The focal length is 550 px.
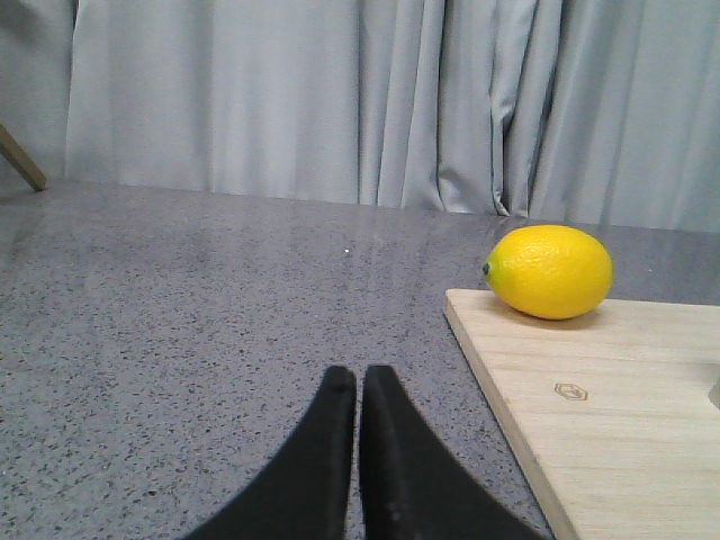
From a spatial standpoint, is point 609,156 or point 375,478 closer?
point 375,478

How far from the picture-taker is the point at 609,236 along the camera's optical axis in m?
0.70

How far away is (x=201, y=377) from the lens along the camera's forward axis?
316 mm

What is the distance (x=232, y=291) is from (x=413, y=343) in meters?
0.15

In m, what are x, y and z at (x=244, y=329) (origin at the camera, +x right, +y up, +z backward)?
(-0.079, -0.056, -0.376)

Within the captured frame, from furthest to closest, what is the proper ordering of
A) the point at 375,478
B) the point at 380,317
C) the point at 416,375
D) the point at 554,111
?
the point at 554,111 → the point at 380,317 → the point at 416,375 → the point at 375,478

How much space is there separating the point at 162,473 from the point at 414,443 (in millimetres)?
199

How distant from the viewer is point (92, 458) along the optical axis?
0.25 meters

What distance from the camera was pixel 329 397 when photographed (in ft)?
0.31

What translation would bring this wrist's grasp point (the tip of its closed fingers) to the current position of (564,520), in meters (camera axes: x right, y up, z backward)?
(0.080, -0.074, -0.102)

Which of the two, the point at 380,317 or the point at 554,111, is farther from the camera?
the point at 554,111

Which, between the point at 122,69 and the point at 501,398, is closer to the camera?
the point at 501,398

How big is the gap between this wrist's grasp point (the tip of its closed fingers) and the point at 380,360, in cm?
23.8

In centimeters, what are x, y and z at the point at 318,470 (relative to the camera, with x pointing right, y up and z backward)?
(-0.6, -3.0, -7.5)

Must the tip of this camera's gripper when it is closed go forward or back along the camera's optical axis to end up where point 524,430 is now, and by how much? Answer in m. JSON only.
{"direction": "forward", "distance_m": 0.148}

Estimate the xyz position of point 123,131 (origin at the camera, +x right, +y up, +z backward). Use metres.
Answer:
(-0.296, 0.144, -0.696)

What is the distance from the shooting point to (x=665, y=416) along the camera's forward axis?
287mm

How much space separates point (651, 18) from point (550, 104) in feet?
0.58

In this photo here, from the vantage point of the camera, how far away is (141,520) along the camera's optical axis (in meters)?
0.22

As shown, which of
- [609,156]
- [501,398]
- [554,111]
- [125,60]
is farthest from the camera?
[609,156]

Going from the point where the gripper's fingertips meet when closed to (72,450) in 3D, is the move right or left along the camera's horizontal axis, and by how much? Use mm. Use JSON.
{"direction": "left", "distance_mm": 129}

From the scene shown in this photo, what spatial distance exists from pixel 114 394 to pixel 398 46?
1.739 feet

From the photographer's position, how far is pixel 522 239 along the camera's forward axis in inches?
14.68

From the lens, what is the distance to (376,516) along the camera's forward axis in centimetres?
8.5

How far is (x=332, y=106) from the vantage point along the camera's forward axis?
2.302ft

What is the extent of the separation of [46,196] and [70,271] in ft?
0.81

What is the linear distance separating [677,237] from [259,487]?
2.592 ft
